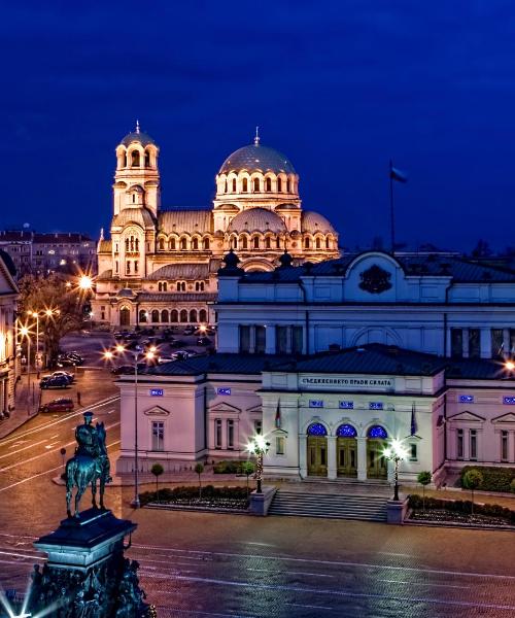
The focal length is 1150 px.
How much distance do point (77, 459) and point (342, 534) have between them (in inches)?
758

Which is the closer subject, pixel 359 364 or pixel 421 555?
pixel 421 555

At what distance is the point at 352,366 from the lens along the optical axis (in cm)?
5528

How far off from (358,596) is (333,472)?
1870 cm

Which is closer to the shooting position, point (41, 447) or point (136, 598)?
point (136, 598)

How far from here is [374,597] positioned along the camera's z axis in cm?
3534

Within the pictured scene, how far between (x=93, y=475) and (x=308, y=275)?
122 feet

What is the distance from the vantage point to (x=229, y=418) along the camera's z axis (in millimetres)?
59969

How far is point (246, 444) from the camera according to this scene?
59.4 meters

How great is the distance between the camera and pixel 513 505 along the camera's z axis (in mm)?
48938

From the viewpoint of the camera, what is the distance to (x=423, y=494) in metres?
50.3

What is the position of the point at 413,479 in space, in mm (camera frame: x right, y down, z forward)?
(7215, 7882, 53188)

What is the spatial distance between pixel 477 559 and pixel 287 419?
1658 cm

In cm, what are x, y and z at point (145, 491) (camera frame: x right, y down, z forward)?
(-503, 823, 5178)

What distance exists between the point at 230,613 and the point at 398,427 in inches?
851

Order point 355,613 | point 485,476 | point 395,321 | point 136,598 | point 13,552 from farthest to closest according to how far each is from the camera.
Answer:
point 395,321
point 485,476
point 13,552
point 355,613
point 136,598

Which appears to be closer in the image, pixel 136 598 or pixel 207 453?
pixel 136 598

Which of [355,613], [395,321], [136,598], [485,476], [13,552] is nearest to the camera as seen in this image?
[136,598]

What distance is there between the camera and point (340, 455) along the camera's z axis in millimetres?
54375

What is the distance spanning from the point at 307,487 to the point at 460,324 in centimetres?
1416

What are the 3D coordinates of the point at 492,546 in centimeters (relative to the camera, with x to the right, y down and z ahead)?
(864, 871, 4222)

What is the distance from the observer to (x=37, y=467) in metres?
58.0

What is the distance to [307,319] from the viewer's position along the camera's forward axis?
63.3 m
